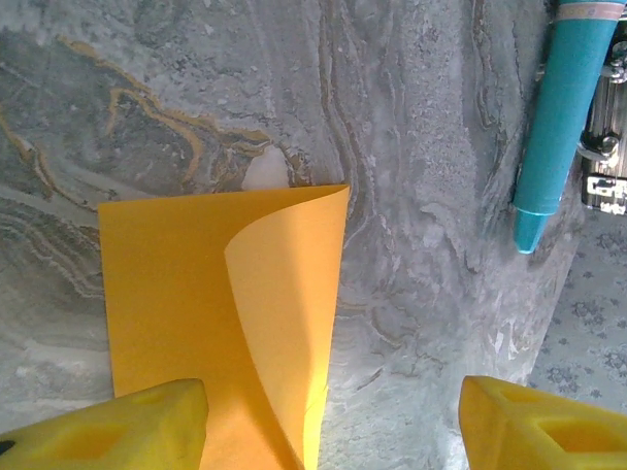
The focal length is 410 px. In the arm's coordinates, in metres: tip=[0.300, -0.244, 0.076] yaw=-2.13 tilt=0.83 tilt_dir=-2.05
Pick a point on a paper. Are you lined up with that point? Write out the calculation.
Paper: at (198, 299)
Where the gripper would land, going straight down: (198, 311)
Gap right in the picture ≈ 0.001 m
Gap up in the picture ≈ 0.004 m
Picture right, in the arm's axes = (cos(yaw), sin(yaw)) = (cos(-2.13), sin(-2.13)) = (-0.531, -0.848)
Picture up, in the arm's axes = (-sin(yaw), cos(yaw)) = (0.848, -0.531)
Move = gap right · picture right + gap up · picture up = 0.001 · (-0.531, -0.848) + 0.004 · (0.848, -0.531) = (0.003, -0.003) m
New position = tip + move = (0.300, -0.244) + (0.003, -0.003) = (0.303, -0.247) m
Distance to move = √(0.003² + (-0.003)²) = 0.004 m
Lined up (within 0.02 m)? 0.004 < 0.02, so yes
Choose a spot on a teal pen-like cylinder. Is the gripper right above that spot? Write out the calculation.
Teal pen-like cylinder: at (563, 124)
Where the gripper would land, going straight down: (198, 311)
Gap right in the picture ≈ 0.273 m
Gap up in the picture ≈ 0.040 m
Picture right, in the arm's axes = (cos(yaw), sin(yaw)) = (cos(-2.13), sin(-2.13)) = (-0.531, -0.848)
Picture up, in the arm's axes = (-sin(yaw), cos(yaw)) = (0.848, -0.531)
Move = gap right · picture right + gap up · picture up = 0.273 · (-0.531, -0.848) + 0.040 · (0.848, -0.531) = (-0.111, -0.253) m
New position = tip + move = (0.300, -0.244) + (-0.111, -0.253) = (0.189, -0.497) m
Distance to move = √((-0.111)² + (-0.253)²) = 0.276 m
Lined up (within 0.02 m)? 0.276 ≥ 0.02, so no
